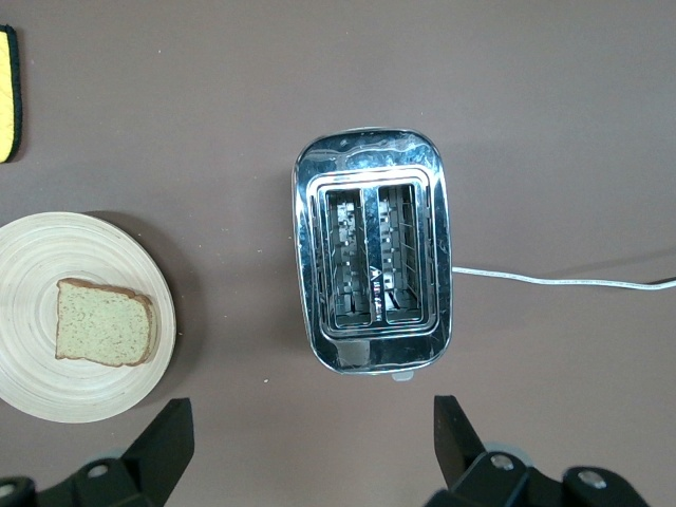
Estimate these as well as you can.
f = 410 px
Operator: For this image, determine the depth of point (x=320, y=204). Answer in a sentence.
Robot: It's roughly 15.7 inches from the lens.
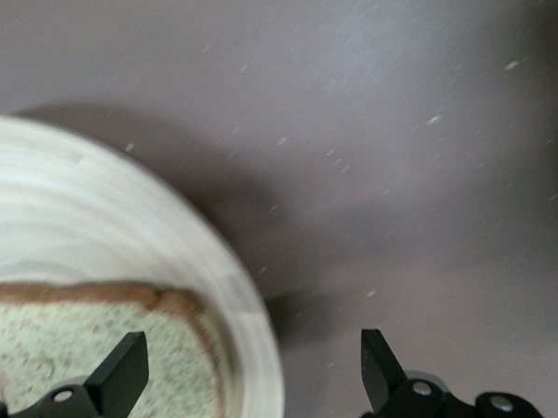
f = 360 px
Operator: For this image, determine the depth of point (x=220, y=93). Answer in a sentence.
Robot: It's roughly 7.8 inches from the lens.
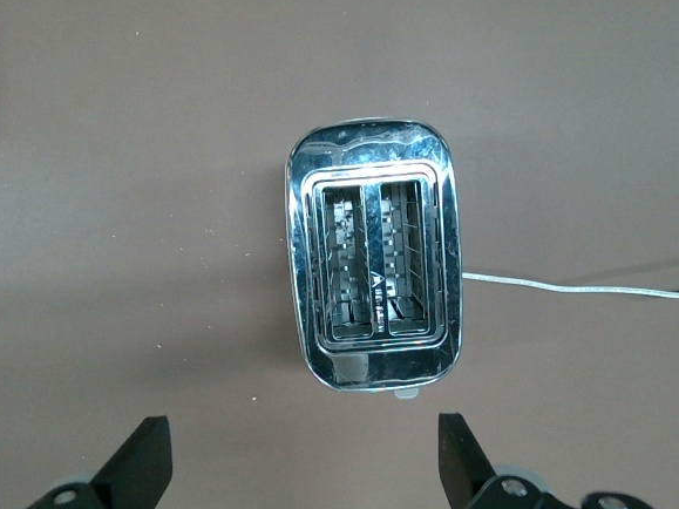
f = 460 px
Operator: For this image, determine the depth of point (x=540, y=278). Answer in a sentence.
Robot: It's roughly 23.3 inches from the lens.
